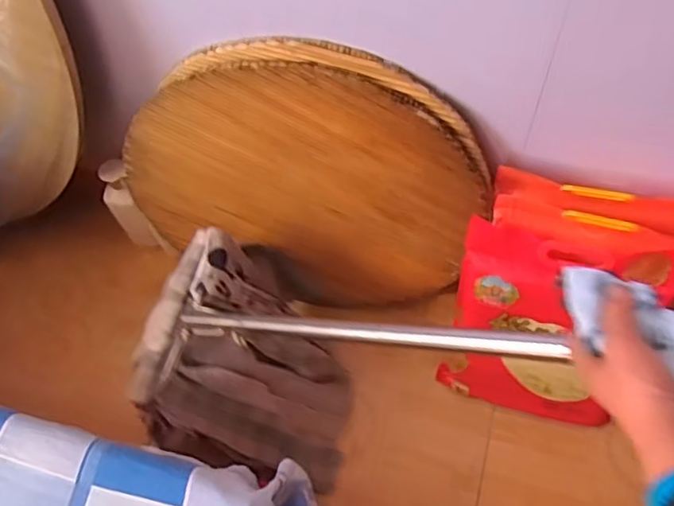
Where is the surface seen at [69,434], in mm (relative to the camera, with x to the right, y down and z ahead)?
(-306, 208, 709)

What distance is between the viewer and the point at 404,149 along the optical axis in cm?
88.2

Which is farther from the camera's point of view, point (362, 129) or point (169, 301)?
point (169, 301)

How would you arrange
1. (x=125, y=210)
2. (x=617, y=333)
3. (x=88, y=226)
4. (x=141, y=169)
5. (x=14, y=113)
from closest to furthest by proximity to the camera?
1. (x=617, y=333)
2. (x=14, y=113)
3. (x=141, y=169)
4. (x=125, y=210)
5. (x=88, y=226)

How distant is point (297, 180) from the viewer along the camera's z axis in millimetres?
993

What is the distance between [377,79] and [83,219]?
836 mm

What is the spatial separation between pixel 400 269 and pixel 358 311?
176mm

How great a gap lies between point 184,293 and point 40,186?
1.241 ft

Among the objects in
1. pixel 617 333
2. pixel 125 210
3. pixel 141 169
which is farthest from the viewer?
pixel 125 210

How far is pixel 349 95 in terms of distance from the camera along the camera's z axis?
0.838 m

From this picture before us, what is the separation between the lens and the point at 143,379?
3.055ft

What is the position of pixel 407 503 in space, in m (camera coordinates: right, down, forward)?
(0.126, 0.446, 1.107)

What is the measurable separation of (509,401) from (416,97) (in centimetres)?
63.0

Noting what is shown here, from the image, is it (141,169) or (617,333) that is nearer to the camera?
(617,333)

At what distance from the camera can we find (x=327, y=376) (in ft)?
3.818

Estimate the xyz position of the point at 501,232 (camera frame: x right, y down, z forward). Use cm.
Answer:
(24.0, -3.0, 90.6)

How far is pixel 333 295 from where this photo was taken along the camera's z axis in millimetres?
1235

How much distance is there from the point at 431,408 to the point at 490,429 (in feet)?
0.376

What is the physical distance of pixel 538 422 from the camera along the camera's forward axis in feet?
3.890

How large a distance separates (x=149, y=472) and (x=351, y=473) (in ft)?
1.806

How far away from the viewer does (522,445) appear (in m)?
1.159

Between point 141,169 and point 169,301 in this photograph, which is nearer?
point 169,301

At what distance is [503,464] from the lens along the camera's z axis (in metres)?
1.125
